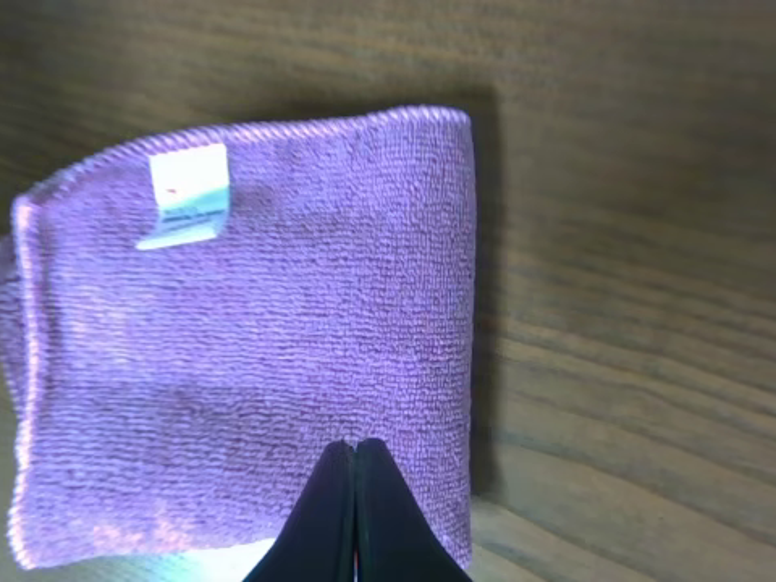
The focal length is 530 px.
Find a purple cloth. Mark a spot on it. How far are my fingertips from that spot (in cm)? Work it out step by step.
Where the fingertips would meet: pixel (346, 481), depth ≈ 9.5 cm
Purple cloth: pixel (246, 346), depth ≈ 15.4 cm
Ahead = object depth − fingertip depth = 15.4 − 9.5 = 5.9 cm
Right of the fingertips ≈ -2.9 cm
Down from the fingertips ≈ -1.8 cm
Distance = √(ahead² + right² + down²) = √(5.9² + (-2.9)² + (-1.8)²) = 6.8 cm
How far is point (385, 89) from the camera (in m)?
0.167
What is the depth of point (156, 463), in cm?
15.3
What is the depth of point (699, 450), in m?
0.151
